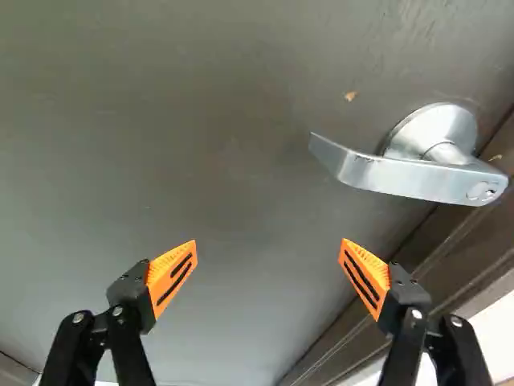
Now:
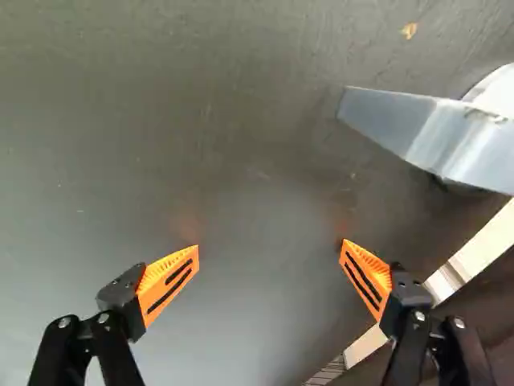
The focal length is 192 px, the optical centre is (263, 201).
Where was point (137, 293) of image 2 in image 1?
moved
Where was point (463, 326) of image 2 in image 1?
on the gripper
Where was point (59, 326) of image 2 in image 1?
on the gripper
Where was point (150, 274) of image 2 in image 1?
moved
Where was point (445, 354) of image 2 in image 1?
on the gripper
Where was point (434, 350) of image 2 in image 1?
on the gripper
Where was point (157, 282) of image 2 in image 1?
moved
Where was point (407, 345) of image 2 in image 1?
on the gripper
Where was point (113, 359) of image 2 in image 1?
on the gripper
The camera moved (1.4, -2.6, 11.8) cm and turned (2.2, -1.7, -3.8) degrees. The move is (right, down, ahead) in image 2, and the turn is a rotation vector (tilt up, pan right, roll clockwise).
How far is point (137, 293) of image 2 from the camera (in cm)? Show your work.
In image 1: it moved, so can't triangulate
Depth by eye: about 11.2 cm
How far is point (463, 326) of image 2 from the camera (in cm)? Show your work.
In image 1: it moves with the camera, so can't triangulate
Depth by eye: about 9.5 cm
